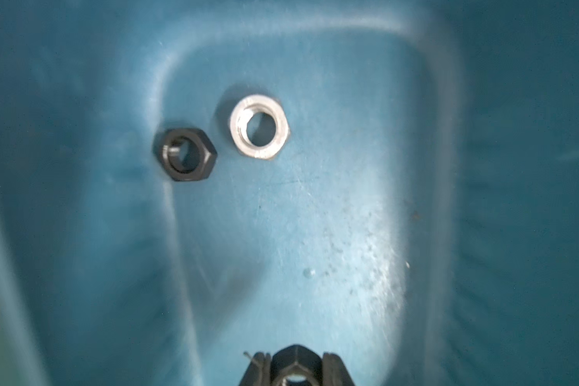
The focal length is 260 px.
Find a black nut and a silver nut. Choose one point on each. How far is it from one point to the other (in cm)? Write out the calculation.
Black nut: pixel (295, 363), depth ≈ 8.8 cm
Silver nut: pixel (256, 104), depth ≈ 10.6 cm
Offset across the image ≈ 9.0 cm
Depth offset = 10.6 - 8.8 = 1.8 cm
Straight-line distance = √(offset across the image² + depth offset²) = √(9.0² + 1.8²) = 9.2 cm
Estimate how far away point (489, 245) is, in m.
0.11
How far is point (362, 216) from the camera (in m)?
0.13
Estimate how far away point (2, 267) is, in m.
0.06
